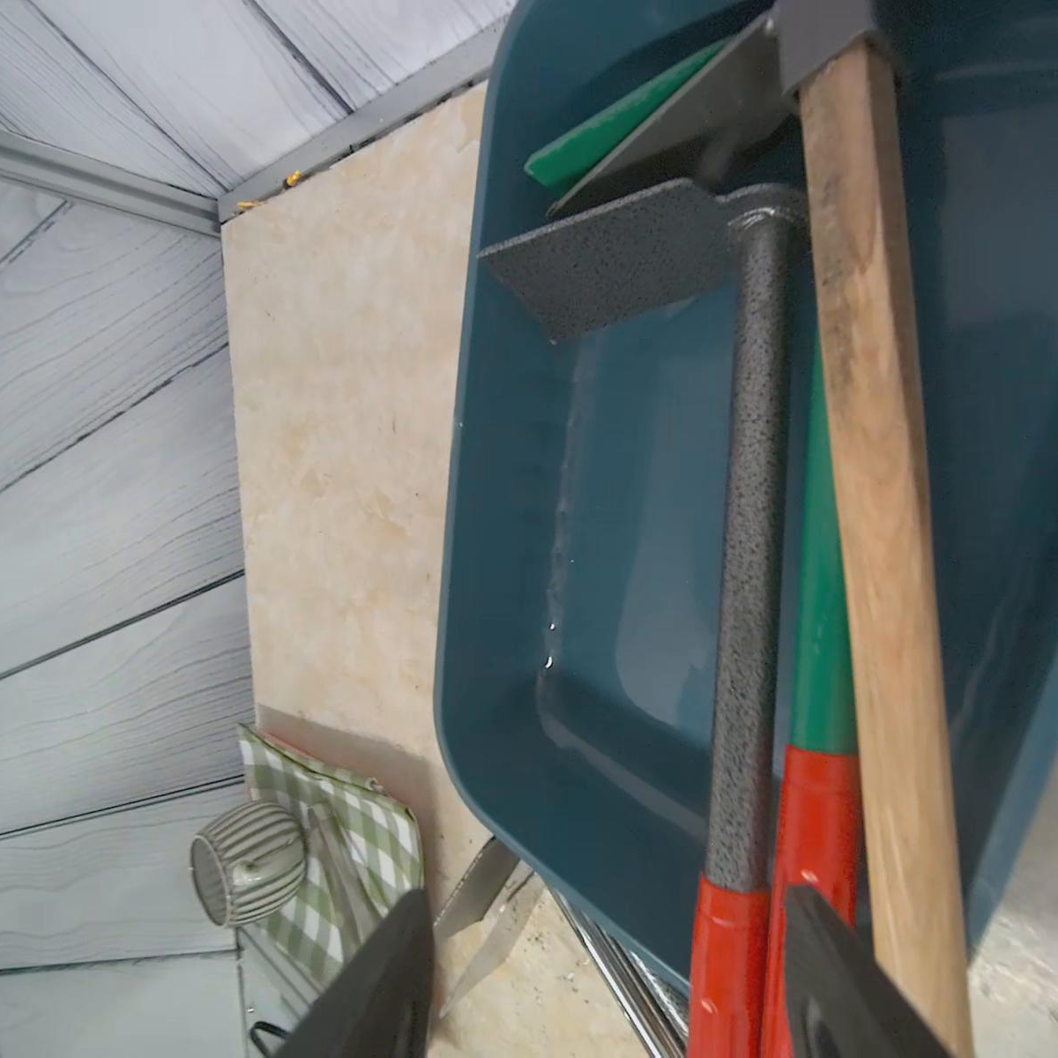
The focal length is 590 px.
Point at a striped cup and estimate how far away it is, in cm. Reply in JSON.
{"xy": [249, 861], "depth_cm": 51.7}
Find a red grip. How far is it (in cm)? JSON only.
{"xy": [733, 962], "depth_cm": 19.1}
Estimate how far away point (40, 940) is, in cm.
57.3
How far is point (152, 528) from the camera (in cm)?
59.4
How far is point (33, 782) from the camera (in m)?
0.559
